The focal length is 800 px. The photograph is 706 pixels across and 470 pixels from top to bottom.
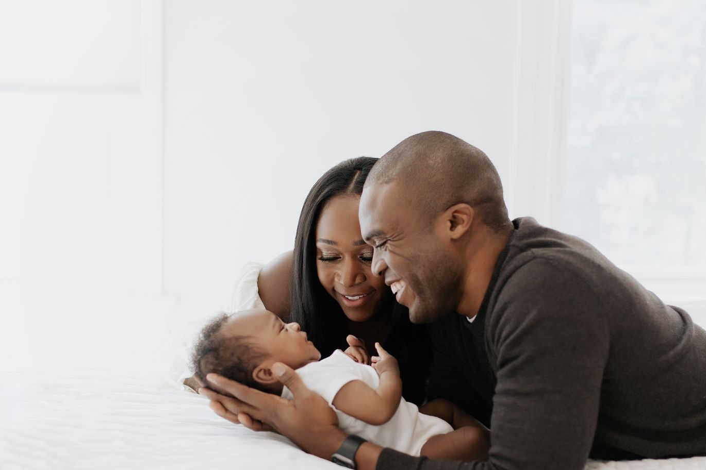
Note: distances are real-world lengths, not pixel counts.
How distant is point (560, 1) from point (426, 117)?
73 cm

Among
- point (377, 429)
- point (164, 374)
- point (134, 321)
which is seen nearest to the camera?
point (377, 429)

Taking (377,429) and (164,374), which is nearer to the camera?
(377,429)

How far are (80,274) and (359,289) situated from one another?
1.64 meters

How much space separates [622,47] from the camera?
10.8 ft

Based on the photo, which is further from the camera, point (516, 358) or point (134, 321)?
point (134, 321)

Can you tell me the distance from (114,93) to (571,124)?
1801mm

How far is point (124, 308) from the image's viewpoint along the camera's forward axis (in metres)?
2.94

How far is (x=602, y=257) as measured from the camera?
127 centimetres

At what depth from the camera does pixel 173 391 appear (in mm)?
1702

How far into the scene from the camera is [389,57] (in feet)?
9.87

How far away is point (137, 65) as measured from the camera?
9.62 feet

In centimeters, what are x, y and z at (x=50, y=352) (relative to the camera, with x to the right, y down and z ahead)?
(-105, 41, 281)

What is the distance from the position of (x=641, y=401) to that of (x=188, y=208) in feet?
6.76

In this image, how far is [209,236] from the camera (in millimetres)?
2993

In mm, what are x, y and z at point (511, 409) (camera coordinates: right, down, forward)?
(231, 255, 1142)

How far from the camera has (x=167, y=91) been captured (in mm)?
2941

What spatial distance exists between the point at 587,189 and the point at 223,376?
7.46 feet

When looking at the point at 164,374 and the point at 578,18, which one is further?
the point at 578,18

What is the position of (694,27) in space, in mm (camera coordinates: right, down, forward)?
(1431, -872, 3306)

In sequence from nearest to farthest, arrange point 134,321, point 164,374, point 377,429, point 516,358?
point 516,358
point 377,429
point 164,374
point 134,321

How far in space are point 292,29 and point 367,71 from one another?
31 cm

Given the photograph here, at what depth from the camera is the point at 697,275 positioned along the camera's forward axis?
11.0ft
